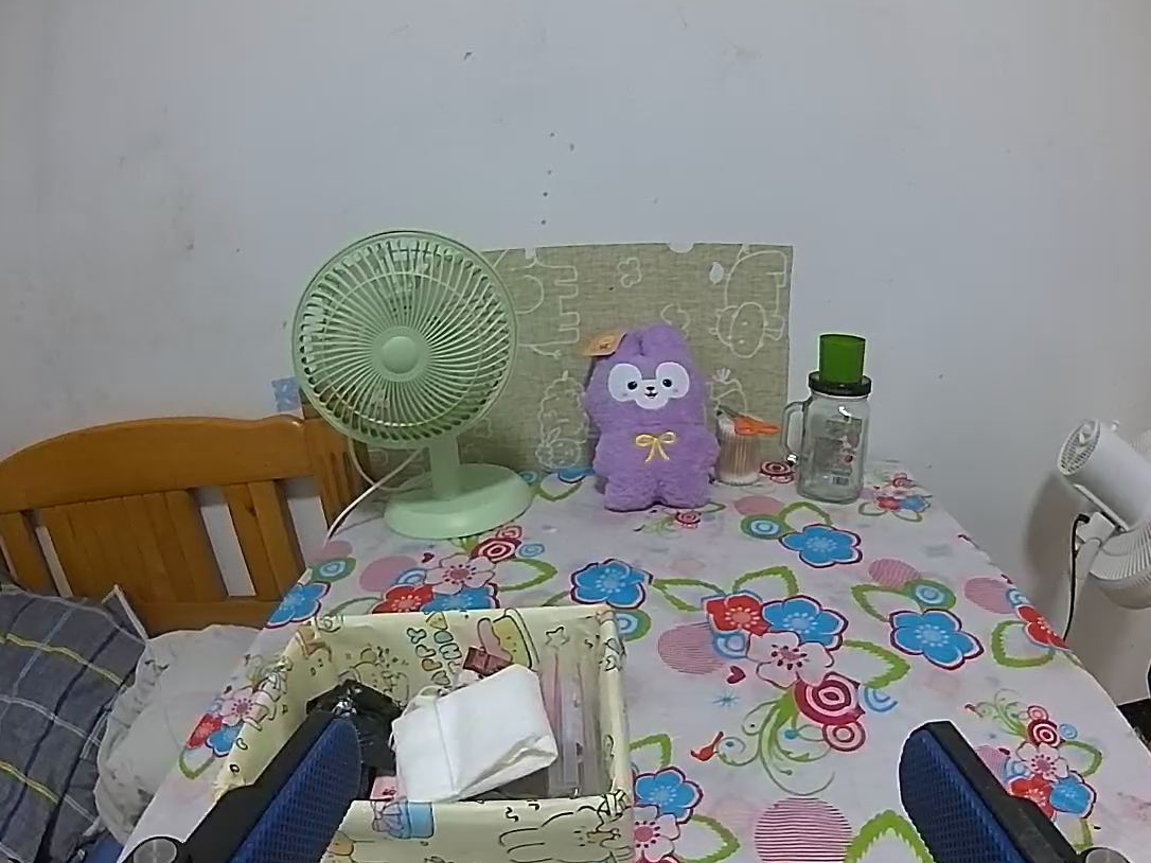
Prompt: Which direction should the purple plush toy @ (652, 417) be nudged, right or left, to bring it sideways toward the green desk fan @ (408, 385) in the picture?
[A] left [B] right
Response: [A]

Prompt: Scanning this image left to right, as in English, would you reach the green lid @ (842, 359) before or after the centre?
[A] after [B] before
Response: [A]

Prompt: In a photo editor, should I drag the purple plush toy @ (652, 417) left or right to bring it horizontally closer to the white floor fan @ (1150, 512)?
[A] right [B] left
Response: [A]

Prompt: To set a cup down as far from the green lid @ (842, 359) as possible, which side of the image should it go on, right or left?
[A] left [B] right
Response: [A]

